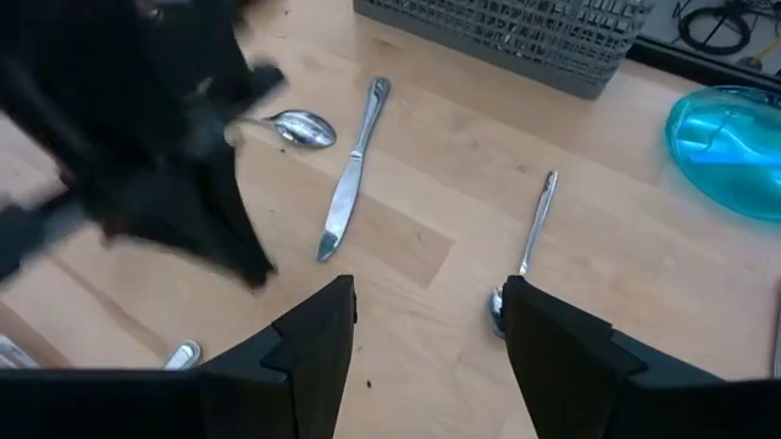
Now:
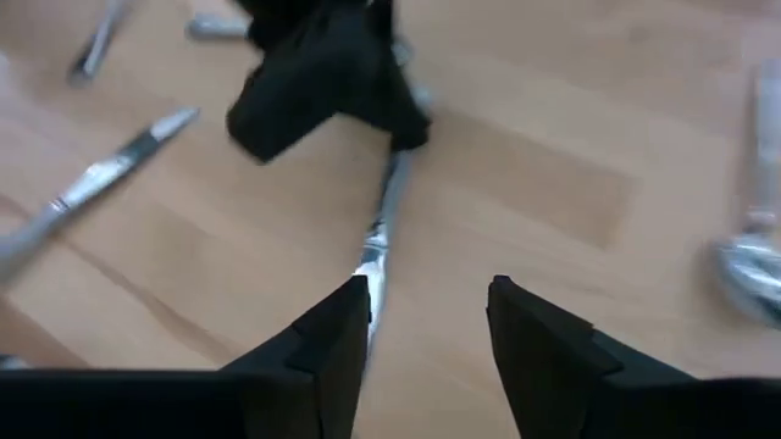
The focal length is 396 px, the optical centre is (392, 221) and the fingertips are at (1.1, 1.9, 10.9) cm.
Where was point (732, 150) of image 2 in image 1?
[519, 229]
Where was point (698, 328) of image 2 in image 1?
[473, 345]
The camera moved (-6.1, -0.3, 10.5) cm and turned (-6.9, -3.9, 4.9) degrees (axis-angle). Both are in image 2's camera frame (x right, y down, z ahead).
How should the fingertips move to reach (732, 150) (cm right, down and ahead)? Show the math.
In image 1: (519, 229)
Lens distortion: small
Corrected for the turn = (519, 229) rotated by (6.9, 3.9, -4.9) degrees = (549, 168)
Disparity in x = 549 - 732 = -183 px
Pixels from centre = 549 - 392 = 157 px
Depth = (focal length × move right - pixels from centre × move ahead) / disparity = (396 × (-6.1) - 157 × 10.5) / (-183) = (-2415.6 - 1648.5) / (-183) = -4064.1 / (-183) = 22.2 cm
Right of the camera ≈ 19.4 cm
Down from the camera ≈ -4.0 cm
Offset = (right, down, depth) - fingertips = (19.4, -4.0, 22.2) - (1.1, 1.9, 10.9) = (18.3, -5.9, 11.3) cm
Between the fingers? no
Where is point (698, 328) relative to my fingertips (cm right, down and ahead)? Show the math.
In image 1: (473, 345)
Lens distortion: small
Corrected for the turn = (473, 345) rotated by (6.9, 3.9, -4.9) degrees = (507, 288)
Disparity in x = 507 - 698 = -191 px
Pixels from centre = 507 - 392 = 115 px
Depth = (focal length × move right - pixels from centre × move ahead) / disparity = (396 × (-6.1) - 115 × 10.5) / (-191) = (-2415.6 - 1207.5) / (-191) = -3623.1 / (-191) = 19.0 cm
Right of the camera ≈ 14.9 cm
Down from the camera ≈ 5.2 cm
Offset = (right, down, depth) - fingertips = (14.9, 5.2, 19.0) - (1.1, 1.9, 10.9) = (13.8, 3.3, 8.1) cm
Between the fingers? no
